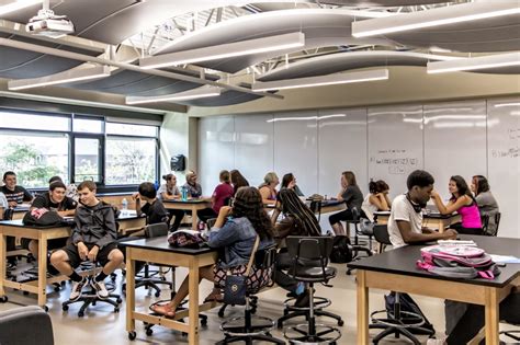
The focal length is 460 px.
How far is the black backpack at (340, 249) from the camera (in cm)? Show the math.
Opposite edges: (340, 235), (340, 263)
True size ~ 31.7 cm
Size in pixels = 263 - 235 = 28 px
Distance from the camera = focal length * true size / size in pixels = 460 * 31.7 / 28 = 520.8 cm
